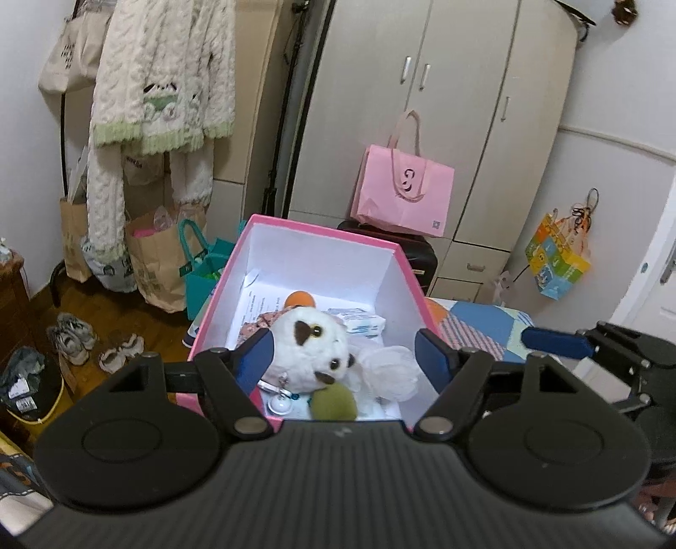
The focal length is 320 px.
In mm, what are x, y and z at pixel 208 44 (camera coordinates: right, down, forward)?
(-414, -675, 751)

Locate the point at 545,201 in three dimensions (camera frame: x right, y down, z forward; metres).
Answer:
(0.890, -0.258, 1.150)

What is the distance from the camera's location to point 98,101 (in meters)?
0.49

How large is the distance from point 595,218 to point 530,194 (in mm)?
383

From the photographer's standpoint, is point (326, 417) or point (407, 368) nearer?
point (326, 417)

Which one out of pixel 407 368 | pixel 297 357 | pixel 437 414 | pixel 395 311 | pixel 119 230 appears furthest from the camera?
pixel 119 230

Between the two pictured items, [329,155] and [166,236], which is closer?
[166,236]

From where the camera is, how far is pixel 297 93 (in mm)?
1132

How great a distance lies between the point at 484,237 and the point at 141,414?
1.40m

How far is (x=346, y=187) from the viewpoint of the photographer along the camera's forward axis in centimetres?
111.8

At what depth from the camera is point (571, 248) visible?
0.87 meters

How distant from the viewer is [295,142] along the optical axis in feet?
2.69

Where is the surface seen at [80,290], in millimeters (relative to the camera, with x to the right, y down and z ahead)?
(-1221, 143, 1102)

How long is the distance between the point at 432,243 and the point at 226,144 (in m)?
0.92

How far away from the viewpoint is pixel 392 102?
0.98 m

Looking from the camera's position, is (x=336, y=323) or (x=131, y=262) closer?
(x=336, y=323)

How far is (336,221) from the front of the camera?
1181mm

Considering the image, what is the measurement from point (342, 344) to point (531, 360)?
0.18 metres

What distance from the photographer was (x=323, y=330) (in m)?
0.24

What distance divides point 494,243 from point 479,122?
1.810 ft

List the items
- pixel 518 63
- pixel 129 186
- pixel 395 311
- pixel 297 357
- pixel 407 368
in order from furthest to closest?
pixel 129 186 > pixel 518 63 > pixel 395 311 > pixel 407 368 > pixel 297 357

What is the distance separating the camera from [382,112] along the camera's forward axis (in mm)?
993

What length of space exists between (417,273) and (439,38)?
84.2cm
